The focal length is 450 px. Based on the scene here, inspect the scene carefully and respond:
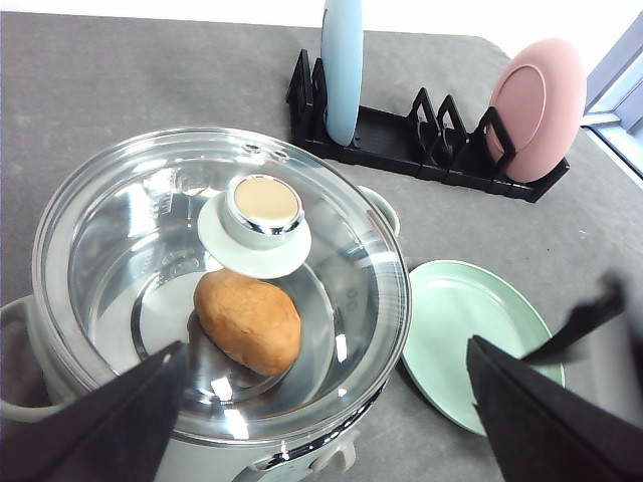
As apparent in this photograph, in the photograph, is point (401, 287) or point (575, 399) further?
point (401, 287)

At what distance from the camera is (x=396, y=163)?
0.649 meters

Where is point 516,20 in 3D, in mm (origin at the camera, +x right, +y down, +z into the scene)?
(433, -522, 1089)

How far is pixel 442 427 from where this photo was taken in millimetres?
445

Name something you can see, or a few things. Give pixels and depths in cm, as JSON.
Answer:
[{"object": "lid knob", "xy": [263, 206], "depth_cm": 26.7}, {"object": "blue plate", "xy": [342, 65], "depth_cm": 50.9}, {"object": "potato", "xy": [248, 321], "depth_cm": 32.6}, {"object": "black rack", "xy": [402, 136], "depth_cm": 71.0}, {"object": "pink plate", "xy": [532, 105], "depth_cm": 62.5}]

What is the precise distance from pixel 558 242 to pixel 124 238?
611 millimetres

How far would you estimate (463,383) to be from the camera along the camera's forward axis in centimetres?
48.1

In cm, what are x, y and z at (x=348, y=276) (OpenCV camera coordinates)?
(1.2, 3.2, 39.7)

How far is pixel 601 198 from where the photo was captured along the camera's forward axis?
82.7cm

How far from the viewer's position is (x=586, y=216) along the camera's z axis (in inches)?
30.30

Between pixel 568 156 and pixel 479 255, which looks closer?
pixel 479 255

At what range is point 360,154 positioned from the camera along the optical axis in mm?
629

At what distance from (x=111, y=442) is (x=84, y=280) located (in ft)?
0.842

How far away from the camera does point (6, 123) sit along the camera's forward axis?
481 mm

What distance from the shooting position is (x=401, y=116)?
0.713 meters

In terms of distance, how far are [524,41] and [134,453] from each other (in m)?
1.304

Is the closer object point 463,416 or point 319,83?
point 463,416

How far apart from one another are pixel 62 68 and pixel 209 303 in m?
0.420
